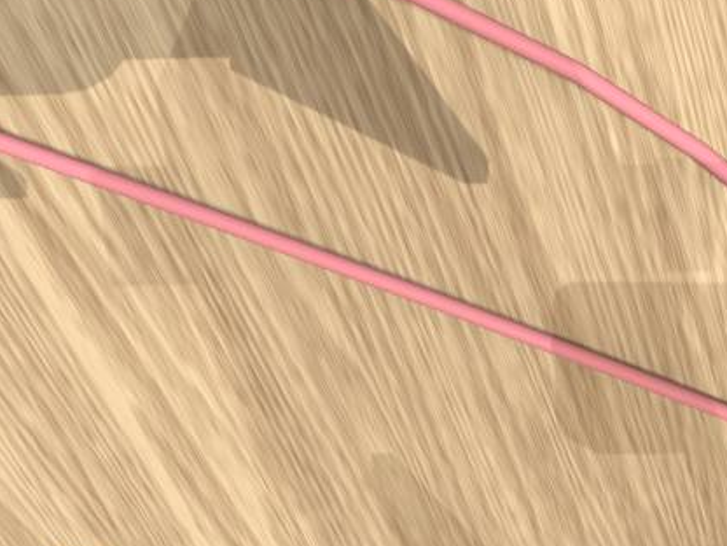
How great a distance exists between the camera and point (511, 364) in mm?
206

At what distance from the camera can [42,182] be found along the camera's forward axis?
0.19 meters

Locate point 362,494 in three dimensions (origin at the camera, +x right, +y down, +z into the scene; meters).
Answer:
(0.000, 0.068, 0.223)

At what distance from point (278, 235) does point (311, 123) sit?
0.03m

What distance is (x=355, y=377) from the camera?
0.21 meters

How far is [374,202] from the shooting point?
19.0 centimetres

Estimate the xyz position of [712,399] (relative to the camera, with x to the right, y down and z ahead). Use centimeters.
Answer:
(10.5, 3.8, 20.5)

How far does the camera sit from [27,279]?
0.20 meters

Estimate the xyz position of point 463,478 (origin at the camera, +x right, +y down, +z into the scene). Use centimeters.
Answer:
(3.1, 6.4, 22.0)

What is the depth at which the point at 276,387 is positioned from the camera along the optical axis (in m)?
0.21

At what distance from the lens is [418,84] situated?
7.03 inches

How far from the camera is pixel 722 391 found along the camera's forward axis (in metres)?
0.21

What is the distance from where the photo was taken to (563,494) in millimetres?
222
